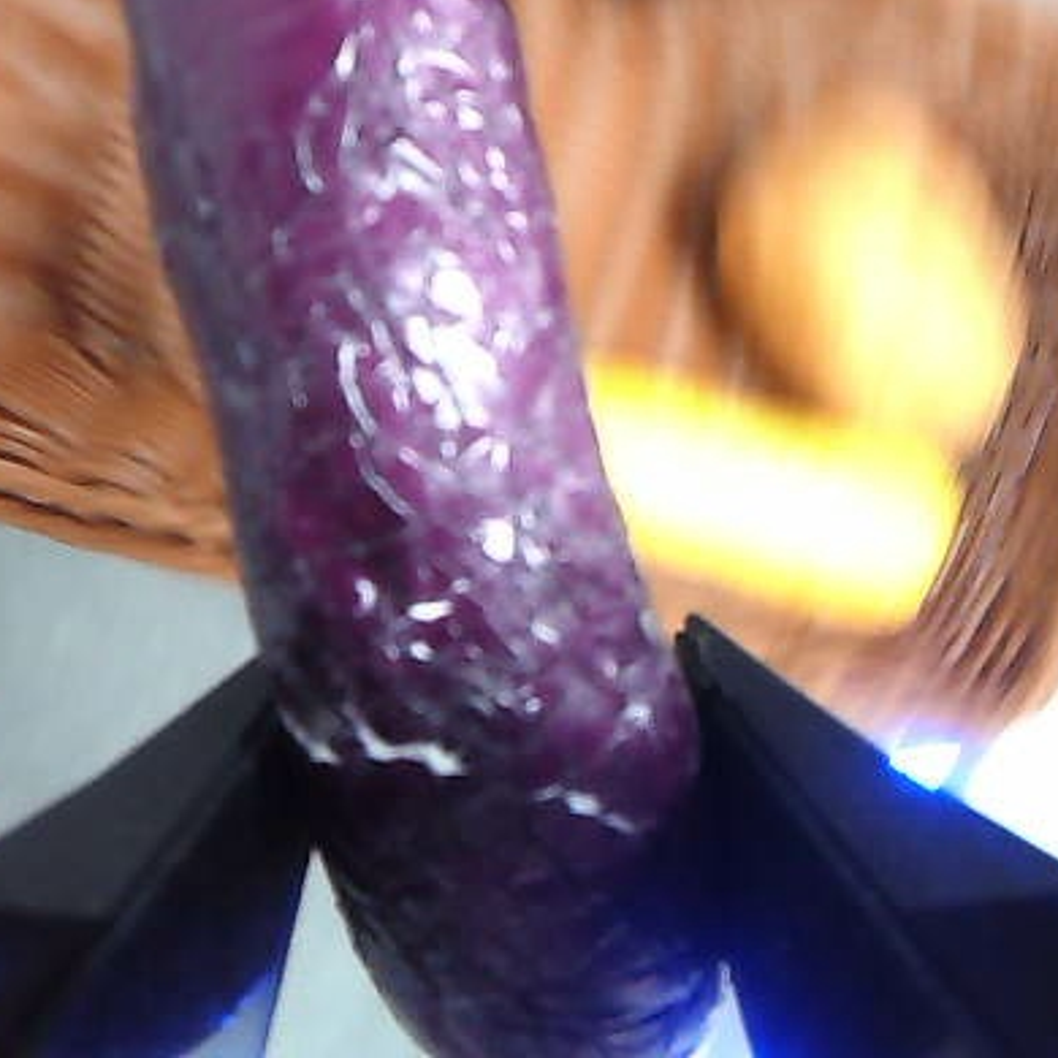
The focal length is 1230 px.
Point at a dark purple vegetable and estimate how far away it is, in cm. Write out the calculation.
Pixel: (389, 299)
Endpoints: (223, 453), (578, 360)
Span in pixels = √((578 − 223)² + (453 − 360)²) = 367 px
Real span ≈ 2.7 cm
Depth = focal length × real span ÷ span in pixels = 1230 × 2.7 ÷ 367 = 9.0 cm
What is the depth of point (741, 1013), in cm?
6.6
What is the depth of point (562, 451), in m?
0.09
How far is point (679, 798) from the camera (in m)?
0.09
